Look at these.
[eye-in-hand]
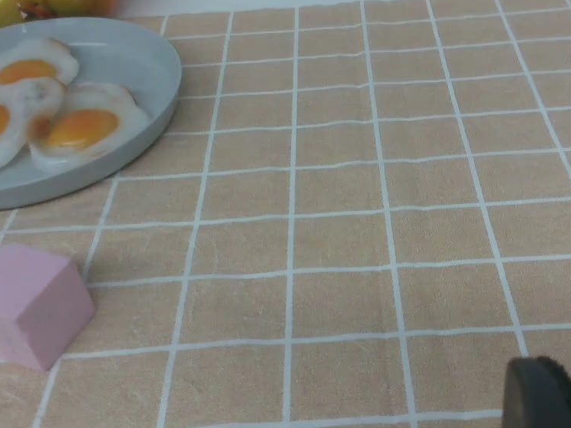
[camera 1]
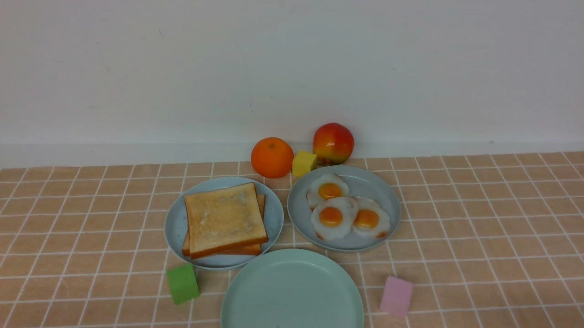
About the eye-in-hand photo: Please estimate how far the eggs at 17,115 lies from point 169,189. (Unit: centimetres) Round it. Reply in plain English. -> The actual distance between the eggs at 17,115 and point 169,189 is close to 11 centimetres.
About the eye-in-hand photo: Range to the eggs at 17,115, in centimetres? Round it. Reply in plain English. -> The eggs at 17,115 is at a depth of 41 centimetres.
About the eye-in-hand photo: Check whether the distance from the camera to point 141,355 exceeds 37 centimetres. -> no
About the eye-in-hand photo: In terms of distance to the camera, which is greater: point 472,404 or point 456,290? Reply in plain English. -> Of point 472,404 and point 456,290, the more remote from the camera is point 456,290.
